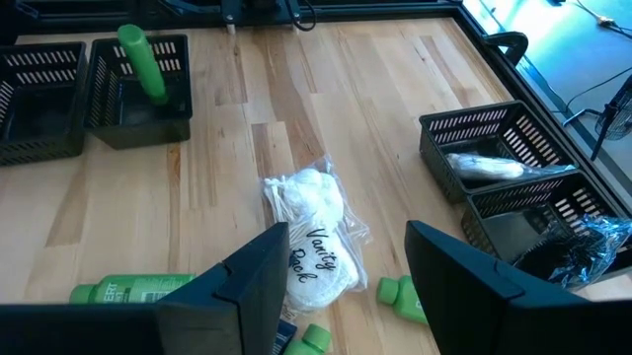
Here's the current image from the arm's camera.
- What's the distance between the point at x=36, y=57 and the white packet at x=316, y=242?
Options: 19 cm | 42 cm
- 42 cm
- Need depth of the point at x=36, y=57 from the camera.
Options: 8 cm | 4 cm | 39 cm | 18 cm
- 39 cm
- Check whether the distance from the camera to the point at x=309, y=64 is below 70 cm.
Options: No | Yes
- Yes
- I'd like to know which is nearer the camera: the white packet at x=316, y=242 or the tray at x=139, y=109.
Options: the tray | the white packet
- the white packet
- I'm checking: the point at x=192, y=167 further than 76 cm from the camera?
Options: Yes | No
- No
- Please report the distance between the lens and the point at x=214, y=255.
Options: 15 cm | 66 cm | 32 cm | 7 cm
- 32 cm
